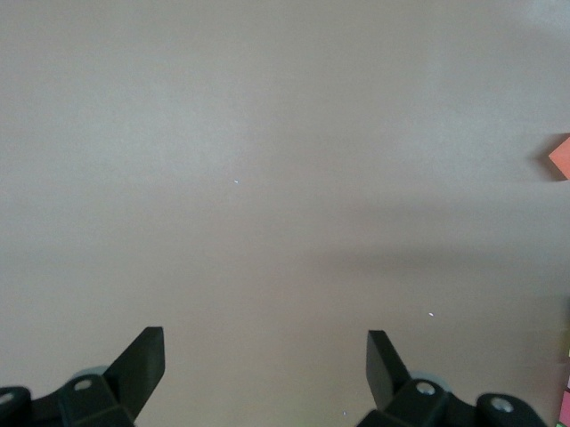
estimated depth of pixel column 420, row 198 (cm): 61.5
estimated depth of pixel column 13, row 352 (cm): 64.4
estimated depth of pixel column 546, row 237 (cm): 62.7
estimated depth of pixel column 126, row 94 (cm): 58.7
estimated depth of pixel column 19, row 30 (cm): 57.1
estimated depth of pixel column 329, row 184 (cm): 61.0
